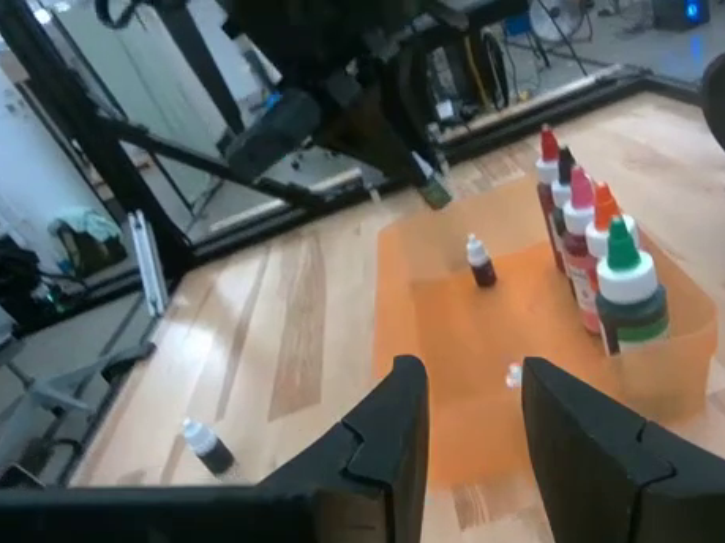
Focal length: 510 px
The actual length of the small bottle at (634, 294) is close to 65 mm.
The small bottle at (634, 294) is roughly 27 mm across.
The small bottle at (634, 294) sits 244 mm from the camera.
